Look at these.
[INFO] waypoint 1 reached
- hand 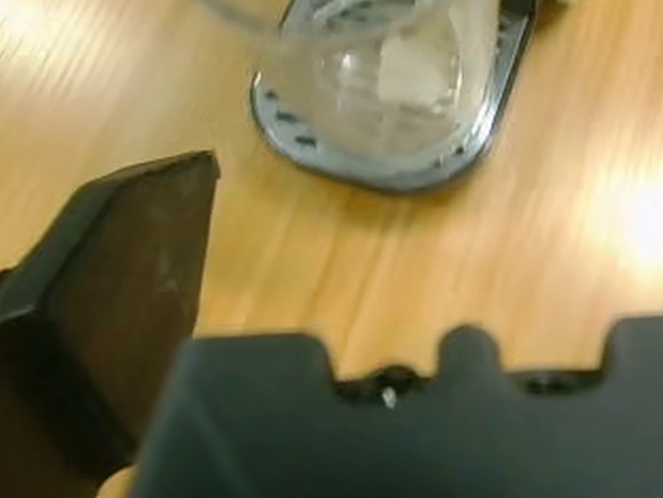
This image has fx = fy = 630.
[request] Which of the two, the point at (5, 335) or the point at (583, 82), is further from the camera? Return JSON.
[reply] {"estimate": "point at (583, 82)"}
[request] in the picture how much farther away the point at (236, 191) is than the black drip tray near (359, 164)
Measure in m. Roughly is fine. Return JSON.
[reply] {"estimate_m": 0.04}
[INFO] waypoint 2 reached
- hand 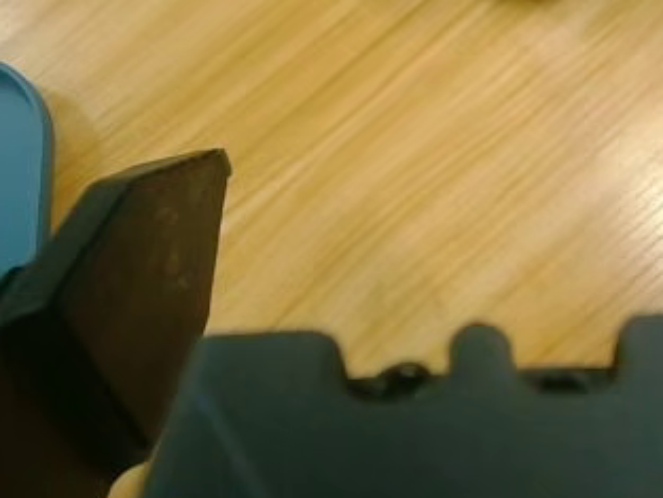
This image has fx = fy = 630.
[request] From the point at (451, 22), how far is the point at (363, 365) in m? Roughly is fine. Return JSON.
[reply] {"estimate_m": 0.14}
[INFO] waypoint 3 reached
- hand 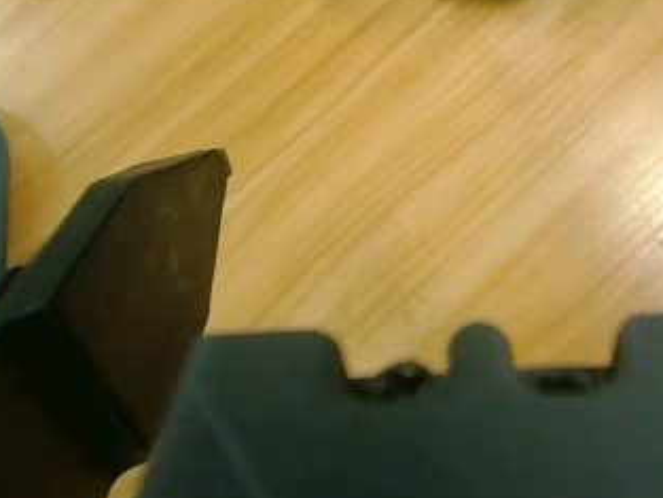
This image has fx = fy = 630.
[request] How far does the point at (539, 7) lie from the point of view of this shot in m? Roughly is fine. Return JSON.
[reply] {"estimate_m": 0.24}
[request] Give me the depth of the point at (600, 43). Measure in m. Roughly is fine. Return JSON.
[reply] {"estimate_m": 0.24}
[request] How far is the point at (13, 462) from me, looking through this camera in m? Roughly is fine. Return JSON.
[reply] {"estimate_m": 0.08}
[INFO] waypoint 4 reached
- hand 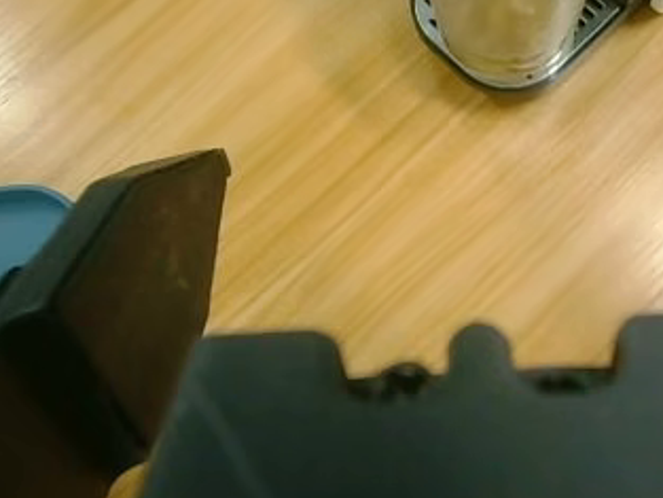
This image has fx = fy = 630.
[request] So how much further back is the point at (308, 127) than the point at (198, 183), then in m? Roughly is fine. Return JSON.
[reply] {"estimate_m": 0.20}
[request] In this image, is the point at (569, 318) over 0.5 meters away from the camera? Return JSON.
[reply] {"estimate": false}
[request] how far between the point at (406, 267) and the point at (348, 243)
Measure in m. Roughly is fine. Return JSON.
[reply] {"estimate_m": 0.03}
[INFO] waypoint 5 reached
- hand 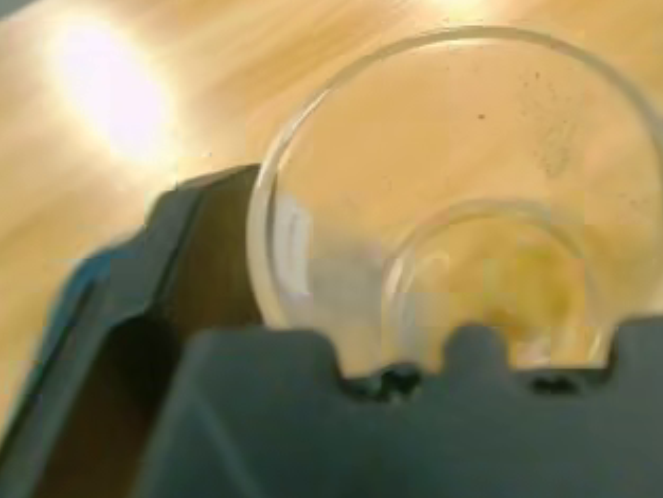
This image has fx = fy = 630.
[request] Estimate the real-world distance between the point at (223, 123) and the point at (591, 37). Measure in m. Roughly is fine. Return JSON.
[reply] {"estimate_m": 0.20}
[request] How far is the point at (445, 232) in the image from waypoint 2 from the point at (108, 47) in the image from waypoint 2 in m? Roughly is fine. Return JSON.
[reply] {"estimate_m": 0.16}
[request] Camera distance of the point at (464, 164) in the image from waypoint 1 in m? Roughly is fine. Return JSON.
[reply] {"estimate_m": 0.19}
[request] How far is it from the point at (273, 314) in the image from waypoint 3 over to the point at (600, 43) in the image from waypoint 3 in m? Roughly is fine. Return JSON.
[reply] {"estimate_m": 0.17}
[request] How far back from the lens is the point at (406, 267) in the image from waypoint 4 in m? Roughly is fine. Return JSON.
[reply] {"estimate_m": 0.29}
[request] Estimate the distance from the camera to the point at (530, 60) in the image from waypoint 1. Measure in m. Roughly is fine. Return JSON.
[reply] {"estimate_m": 0.22}
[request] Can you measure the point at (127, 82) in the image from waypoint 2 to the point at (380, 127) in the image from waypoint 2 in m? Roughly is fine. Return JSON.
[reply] {"estimate_m": 0.11}
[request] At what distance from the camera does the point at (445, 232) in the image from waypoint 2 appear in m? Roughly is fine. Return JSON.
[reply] {"estimate_m": 0.25}
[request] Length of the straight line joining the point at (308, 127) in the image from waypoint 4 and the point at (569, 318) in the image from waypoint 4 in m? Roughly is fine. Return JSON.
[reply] {"estimate_m": 0.15}
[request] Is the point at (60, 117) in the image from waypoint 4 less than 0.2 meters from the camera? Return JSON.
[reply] {"estimate": false}
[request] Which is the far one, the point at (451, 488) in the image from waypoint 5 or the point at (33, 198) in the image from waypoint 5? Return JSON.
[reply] {"estimate": "point at (33, 198) in the image from waypoint 5"}
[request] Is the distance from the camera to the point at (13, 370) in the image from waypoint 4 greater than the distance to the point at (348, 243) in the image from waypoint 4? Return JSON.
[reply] {"estimate": false}
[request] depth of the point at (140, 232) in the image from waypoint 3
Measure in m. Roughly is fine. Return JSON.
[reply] {"estimate_m": 0.10}
